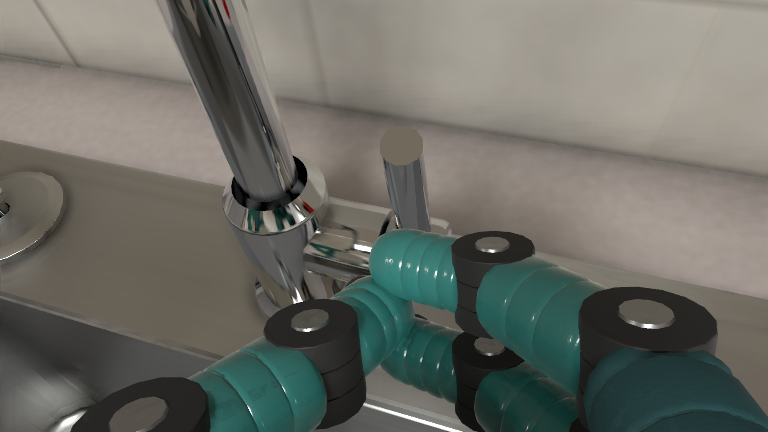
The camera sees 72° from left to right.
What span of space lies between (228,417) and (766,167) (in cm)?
31.6

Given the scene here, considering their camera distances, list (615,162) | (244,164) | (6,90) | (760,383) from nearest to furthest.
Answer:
(244,164) < (760,383) < (615,162) < (6,90)

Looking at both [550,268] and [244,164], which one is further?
[244,164]

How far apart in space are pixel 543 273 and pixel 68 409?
1.451 ft

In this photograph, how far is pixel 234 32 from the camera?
0.14 meters

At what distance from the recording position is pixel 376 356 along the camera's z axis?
0.11 metres

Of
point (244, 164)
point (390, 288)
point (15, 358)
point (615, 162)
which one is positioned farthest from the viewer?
point (15, 358)

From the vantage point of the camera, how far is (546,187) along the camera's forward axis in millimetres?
301

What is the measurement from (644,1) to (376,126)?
0.16 m

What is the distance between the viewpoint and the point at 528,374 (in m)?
0.10

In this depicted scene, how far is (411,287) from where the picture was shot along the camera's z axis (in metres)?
0.11

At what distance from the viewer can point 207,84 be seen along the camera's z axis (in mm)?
155

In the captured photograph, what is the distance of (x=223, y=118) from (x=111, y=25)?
0.819 feet

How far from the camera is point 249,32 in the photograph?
0.15 meters

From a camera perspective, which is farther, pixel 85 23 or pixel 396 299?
pixel 85 23

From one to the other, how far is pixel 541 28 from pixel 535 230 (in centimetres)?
10.3

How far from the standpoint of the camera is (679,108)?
276 millimetres

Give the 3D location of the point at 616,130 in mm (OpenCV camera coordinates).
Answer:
(131, -48, 299)

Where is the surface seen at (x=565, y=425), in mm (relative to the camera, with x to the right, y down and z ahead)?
(30, 35, 88)

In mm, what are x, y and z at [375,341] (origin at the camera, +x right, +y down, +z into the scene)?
(-2, 25, 107)

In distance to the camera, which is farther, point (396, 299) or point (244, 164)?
point (244, 164)

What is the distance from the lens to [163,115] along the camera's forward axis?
36.2 centimetres

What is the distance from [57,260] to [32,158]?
0.09 m
